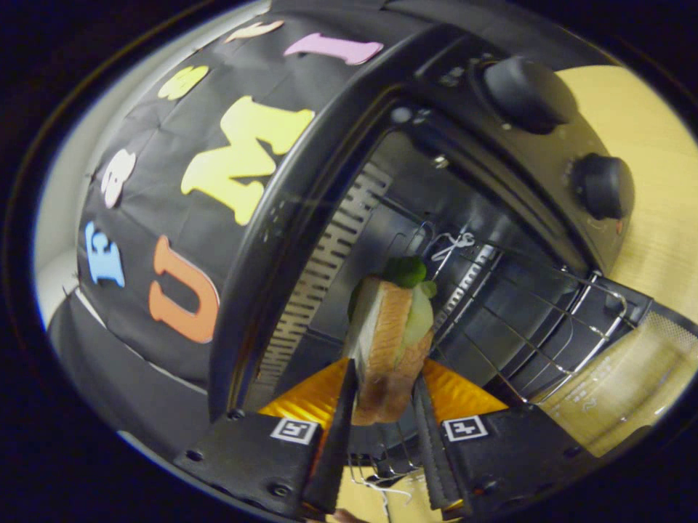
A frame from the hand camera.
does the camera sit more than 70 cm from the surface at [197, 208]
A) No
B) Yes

A

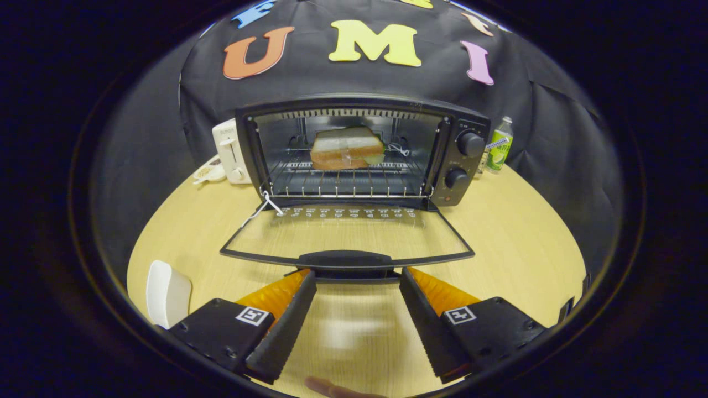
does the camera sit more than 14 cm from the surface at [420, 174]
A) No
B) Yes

B

